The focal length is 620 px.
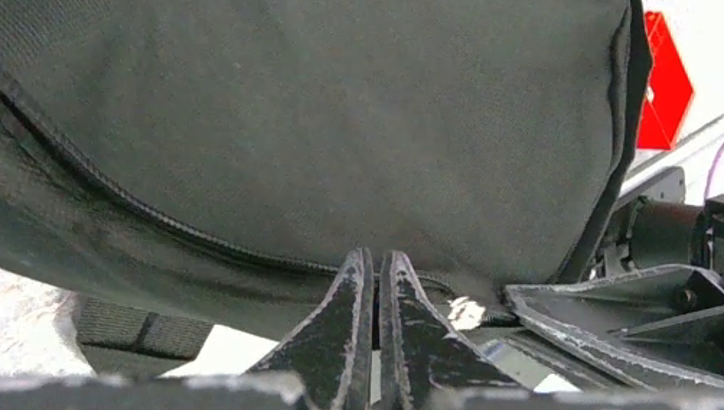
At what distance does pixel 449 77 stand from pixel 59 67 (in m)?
0.14

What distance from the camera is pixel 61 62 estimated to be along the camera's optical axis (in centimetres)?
17.5

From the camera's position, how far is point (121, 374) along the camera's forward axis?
0.27 meters

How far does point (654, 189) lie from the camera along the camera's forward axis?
1.804 ft

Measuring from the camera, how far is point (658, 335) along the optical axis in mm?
202

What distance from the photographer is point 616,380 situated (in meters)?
0.19

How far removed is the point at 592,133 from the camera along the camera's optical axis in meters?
0.28

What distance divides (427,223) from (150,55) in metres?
0.12

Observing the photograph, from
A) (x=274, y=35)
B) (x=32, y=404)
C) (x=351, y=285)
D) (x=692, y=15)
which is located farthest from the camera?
(x=692, y=15)

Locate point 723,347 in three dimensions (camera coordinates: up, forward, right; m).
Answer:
(-0.048, 0.206, 0.122)

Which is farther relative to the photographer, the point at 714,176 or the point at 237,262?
the point at 714,176

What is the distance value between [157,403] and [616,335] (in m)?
0.19

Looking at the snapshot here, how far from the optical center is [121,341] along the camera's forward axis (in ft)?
0.88

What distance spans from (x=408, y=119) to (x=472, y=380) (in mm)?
175

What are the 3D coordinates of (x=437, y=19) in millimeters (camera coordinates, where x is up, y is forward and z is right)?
(74, 246, 30)

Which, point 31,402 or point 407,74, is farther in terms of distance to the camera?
point 407,74

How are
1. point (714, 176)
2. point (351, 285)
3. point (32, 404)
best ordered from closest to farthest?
point (32, 404)
point (351, 285)
point (714, 176)

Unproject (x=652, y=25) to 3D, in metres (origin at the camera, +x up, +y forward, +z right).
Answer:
(0.140, 0.473, 0.227)

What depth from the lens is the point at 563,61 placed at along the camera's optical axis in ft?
0.91

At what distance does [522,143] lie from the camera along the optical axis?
0.27 m

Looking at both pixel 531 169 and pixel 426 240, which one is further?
pixel 531 169

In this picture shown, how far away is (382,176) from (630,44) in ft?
0.48

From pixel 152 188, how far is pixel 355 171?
0.239 ft
